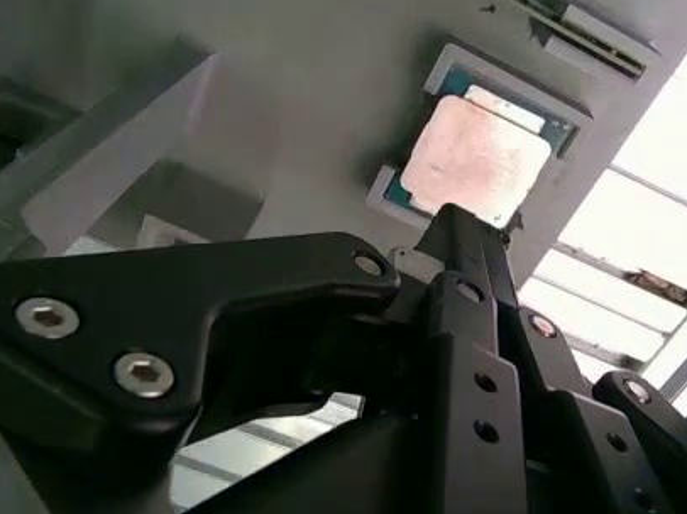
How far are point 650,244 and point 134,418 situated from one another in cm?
24.0

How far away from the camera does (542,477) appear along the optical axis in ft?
0.291

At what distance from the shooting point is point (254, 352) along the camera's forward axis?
0.334 ft

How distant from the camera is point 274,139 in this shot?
25.2 cm

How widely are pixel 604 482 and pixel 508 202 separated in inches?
6.47

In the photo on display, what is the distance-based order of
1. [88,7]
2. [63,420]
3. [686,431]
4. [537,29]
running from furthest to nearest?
[88,7]
[537,29]
[686,431]
[63,420]

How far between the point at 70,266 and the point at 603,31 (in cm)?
17.0

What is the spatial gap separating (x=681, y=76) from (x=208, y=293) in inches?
8.00

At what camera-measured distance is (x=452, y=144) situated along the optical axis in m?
0.228

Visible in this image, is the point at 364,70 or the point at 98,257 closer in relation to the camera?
the point at 98,257

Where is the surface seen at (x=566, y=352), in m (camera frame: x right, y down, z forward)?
(0.041, 0.018, 0.121)

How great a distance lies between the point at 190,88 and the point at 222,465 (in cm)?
20.9

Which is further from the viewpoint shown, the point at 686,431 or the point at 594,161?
the point at 594,161

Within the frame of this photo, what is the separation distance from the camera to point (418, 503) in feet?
0.233

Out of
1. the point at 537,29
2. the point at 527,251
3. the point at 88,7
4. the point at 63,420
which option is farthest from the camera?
the point at 527,251

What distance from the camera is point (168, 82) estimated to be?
0.692 feet

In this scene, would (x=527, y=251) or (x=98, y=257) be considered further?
(x=527, y=251)

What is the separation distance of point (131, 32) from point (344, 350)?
0.176 metres

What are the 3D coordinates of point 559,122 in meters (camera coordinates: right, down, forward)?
(0.073, -0.046, 0.223)

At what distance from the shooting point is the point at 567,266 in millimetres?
269

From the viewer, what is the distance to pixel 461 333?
0.347 feet

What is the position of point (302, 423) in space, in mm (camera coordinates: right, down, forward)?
(-20, 84, 337)

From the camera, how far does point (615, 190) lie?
0.249 metres
